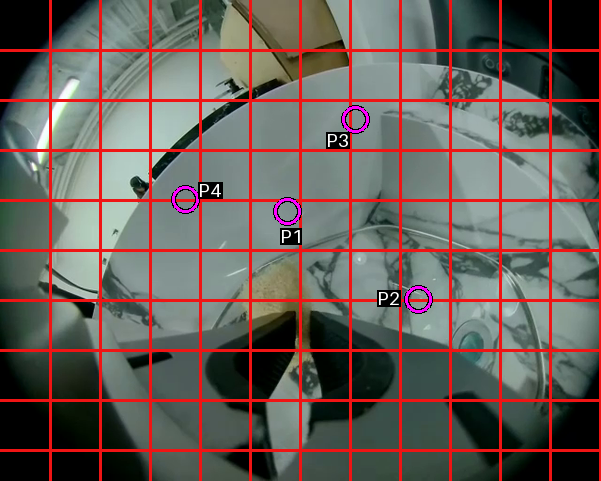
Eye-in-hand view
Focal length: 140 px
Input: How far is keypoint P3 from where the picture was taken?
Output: 0.080 m.
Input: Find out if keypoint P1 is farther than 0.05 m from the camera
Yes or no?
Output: Yes.
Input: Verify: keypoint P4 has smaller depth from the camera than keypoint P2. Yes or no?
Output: Yes.
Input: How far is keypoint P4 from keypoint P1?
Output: 0.069 m.
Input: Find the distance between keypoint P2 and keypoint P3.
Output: 0.173 m.
